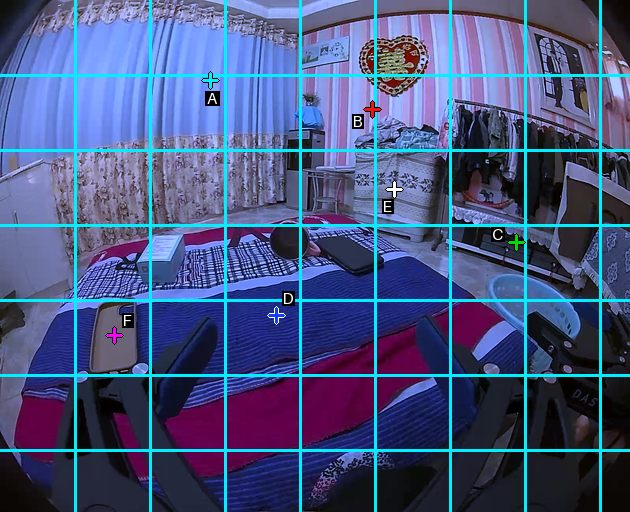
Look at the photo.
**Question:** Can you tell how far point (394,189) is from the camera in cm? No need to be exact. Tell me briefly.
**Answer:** 206 centimeters or so.

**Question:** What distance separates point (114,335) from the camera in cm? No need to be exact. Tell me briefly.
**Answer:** 23 centimeters.

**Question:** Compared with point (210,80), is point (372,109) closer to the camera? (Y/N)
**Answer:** N

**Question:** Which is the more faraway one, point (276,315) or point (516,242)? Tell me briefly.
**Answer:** Point (516,242) is further away.

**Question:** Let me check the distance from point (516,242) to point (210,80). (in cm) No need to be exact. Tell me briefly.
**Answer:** About 336 centimeters apart.

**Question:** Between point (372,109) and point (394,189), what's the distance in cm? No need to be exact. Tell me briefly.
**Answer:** The distance is about 110 centimeters.

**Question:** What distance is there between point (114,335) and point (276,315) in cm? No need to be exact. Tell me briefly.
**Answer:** It comes to 24 centimeters.

